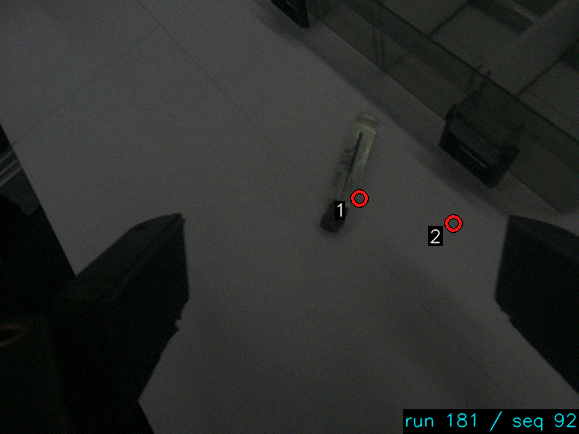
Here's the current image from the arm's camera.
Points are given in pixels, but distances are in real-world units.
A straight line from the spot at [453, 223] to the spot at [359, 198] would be 4 cm long.
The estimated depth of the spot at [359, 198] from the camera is 16 cm.
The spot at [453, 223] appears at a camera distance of 15 cm.
